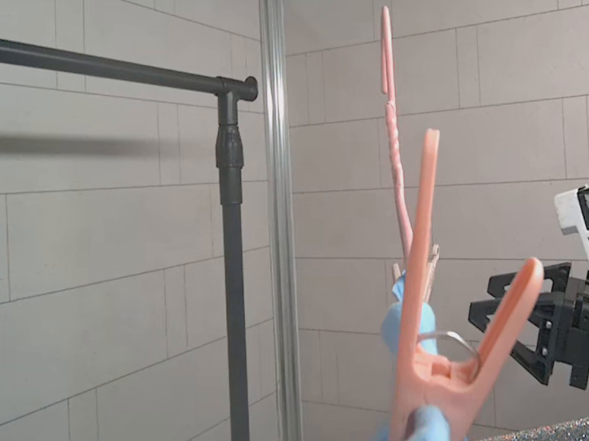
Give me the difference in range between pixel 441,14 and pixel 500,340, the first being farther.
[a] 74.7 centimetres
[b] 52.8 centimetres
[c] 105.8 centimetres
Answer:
[a] 74.7 centimetres
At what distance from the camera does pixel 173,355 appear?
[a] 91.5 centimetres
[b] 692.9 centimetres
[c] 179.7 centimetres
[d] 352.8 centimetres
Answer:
[a] 91.5 centimetres
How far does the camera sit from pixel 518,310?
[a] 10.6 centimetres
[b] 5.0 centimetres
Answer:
[a] 10.6 centimetres
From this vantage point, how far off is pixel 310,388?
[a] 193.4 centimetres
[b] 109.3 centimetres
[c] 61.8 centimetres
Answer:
[b] 109.3 centimetres
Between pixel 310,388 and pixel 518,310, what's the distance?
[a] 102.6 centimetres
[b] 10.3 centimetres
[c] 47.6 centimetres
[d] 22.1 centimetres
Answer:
[a] 102.6 centimetres
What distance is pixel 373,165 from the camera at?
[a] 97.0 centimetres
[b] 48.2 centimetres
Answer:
[a] 97.0 centimetres
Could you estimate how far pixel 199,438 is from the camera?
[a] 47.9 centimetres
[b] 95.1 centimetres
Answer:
[b] 95.1 centimetres
